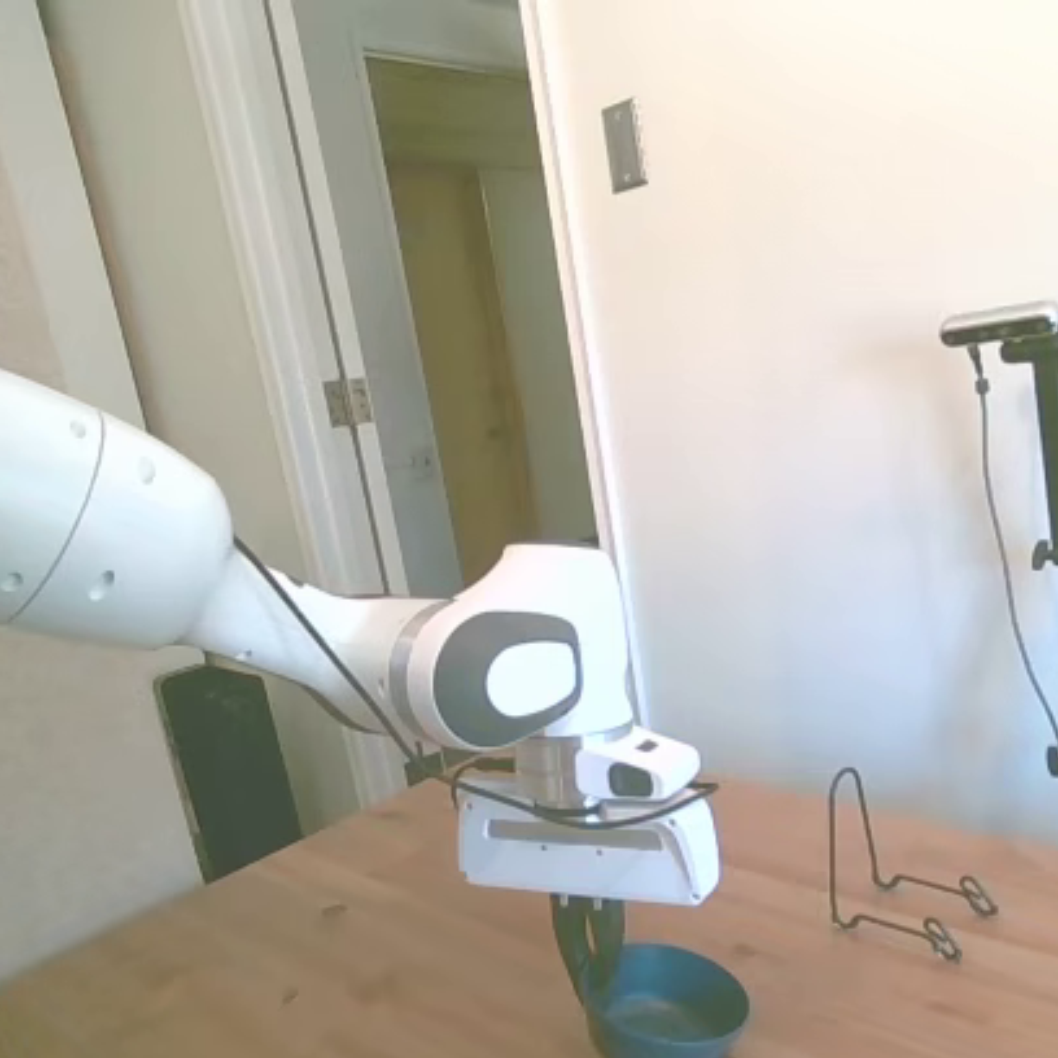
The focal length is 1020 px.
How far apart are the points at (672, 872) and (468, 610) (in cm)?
23.0
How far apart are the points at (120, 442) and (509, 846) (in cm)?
39.7
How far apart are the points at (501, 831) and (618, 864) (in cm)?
9.6
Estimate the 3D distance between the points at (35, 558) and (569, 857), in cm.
40.5
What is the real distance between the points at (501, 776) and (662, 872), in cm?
14.5
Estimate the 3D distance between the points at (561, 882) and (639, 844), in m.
0.071
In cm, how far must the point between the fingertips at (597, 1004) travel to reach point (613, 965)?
3.4
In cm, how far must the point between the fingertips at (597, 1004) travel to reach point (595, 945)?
5.5
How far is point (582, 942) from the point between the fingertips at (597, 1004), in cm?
5.5
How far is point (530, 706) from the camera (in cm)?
63.4
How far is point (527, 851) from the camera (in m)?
0.742
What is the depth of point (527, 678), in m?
0.632
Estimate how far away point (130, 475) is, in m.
0.460
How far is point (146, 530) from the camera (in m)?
0.463
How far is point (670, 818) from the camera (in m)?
0.686
